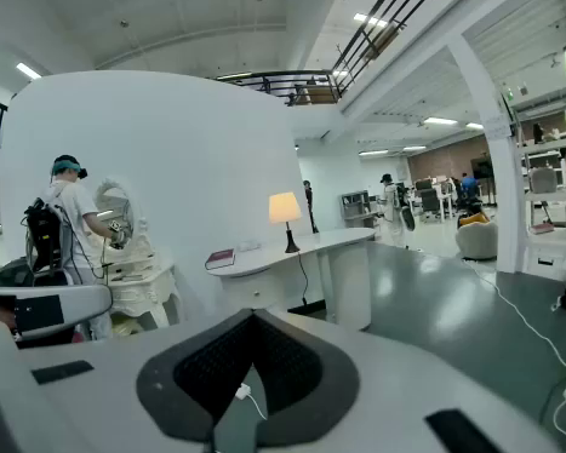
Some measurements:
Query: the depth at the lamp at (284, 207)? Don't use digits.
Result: one hundred five centimetres
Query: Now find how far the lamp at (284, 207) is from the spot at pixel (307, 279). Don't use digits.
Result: eighty-eight centimetres
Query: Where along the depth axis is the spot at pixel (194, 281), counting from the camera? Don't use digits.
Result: one hundred forty-three centimetres
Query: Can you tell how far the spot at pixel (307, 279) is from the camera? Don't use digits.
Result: one hundred sixty-six centimetres
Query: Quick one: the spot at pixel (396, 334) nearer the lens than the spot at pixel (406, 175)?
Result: yes
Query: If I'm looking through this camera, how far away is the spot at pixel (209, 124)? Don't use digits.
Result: one hundred thirty-six centimetres
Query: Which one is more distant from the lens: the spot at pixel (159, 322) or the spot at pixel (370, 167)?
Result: the spot at pixel (370, 167)
